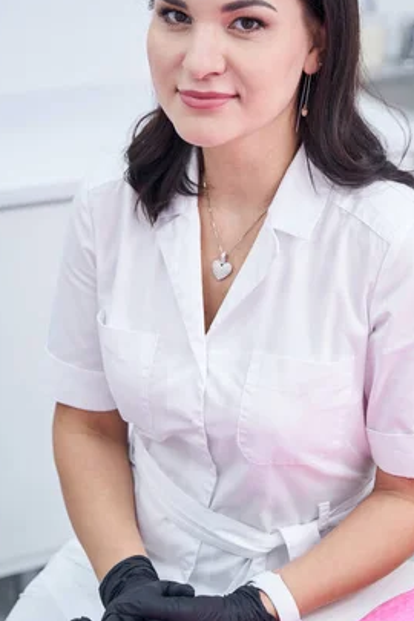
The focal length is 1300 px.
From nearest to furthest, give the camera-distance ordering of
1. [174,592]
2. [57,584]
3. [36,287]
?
[174,592] → [57,584] → [36,287]

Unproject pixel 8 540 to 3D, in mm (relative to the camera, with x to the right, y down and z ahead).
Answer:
(-365, 423, 2411)

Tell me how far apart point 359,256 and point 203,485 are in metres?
0.33

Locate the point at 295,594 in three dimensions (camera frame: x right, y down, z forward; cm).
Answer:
(9, 29, 133)

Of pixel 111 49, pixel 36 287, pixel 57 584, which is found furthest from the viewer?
pixel 111 49

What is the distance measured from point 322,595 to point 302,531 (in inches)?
5.1

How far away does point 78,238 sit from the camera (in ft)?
5.01

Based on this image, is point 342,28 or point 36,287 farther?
point 36,287

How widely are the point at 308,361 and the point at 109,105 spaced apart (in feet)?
4.49

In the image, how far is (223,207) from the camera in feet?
4.98

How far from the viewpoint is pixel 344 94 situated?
141 centimetres

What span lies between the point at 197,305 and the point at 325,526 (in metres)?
0.29

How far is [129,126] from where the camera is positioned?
8.33ft

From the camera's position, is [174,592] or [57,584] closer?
[174,592]

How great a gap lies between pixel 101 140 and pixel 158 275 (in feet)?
3.24

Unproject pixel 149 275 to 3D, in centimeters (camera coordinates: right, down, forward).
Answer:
(-7, -4, 150)

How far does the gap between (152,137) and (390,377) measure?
1.35 feet

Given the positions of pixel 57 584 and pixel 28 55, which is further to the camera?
pixel 28 55

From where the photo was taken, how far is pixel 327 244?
1.41m

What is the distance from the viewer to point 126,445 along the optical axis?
1634 millimetres

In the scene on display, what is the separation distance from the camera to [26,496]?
2.40 meters

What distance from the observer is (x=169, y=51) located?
52.5 inches

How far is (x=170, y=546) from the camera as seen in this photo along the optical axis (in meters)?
1.55
